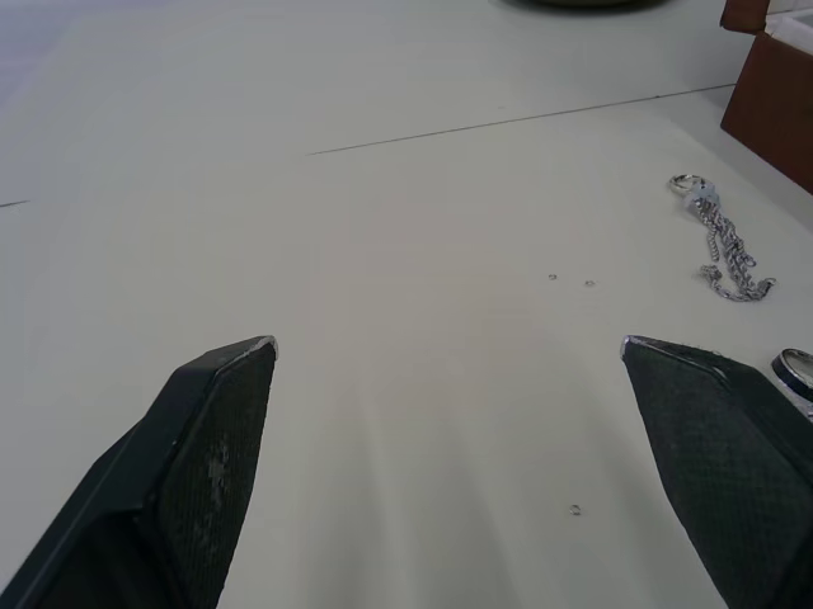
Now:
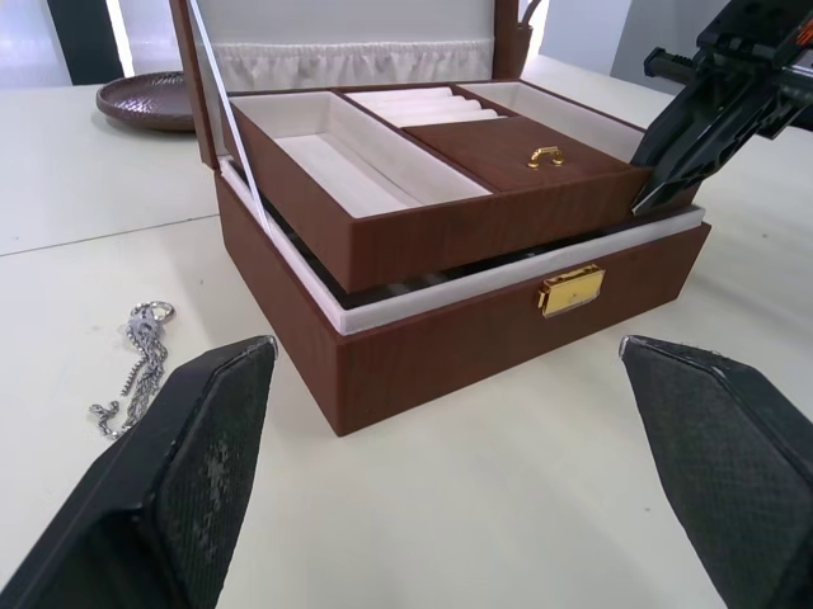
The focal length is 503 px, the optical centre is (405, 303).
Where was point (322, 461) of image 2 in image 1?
out of view
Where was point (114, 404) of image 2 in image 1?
[715, 268]
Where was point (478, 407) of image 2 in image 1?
out of view
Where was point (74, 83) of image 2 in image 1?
out of view
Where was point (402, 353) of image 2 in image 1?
out of view
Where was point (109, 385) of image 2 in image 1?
[694, 250]
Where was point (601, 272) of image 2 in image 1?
out of view
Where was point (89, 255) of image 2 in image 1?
[581, 126]
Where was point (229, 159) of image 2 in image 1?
[782, 16]
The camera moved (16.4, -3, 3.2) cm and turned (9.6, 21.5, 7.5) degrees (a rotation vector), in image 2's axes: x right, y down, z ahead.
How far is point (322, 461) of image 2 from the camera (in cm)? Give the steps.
Match in image 1: out of view, so can't triangulate
Depth ≈ 19.0 cm
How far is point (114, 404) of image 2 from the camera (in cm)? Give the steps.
Match in image 1: (715, 268)
Lens distortion: small
With the camera's turn undone = (715, 268) rotated by (-9.6, -21.5, -7.5) degrees = (494, 329)
Shift in x = 494 − 114 = 380 px
Pixels from centre = 494 − 405 = 89 px
Depth = (focal length × move right − pixels from centre × move ahead) / shift = (503 × 16.4 − 89 × 3.2) / 380 = (8249.2 − 284.8) / 380 = 7964.4 / 380 = 21.0 cm
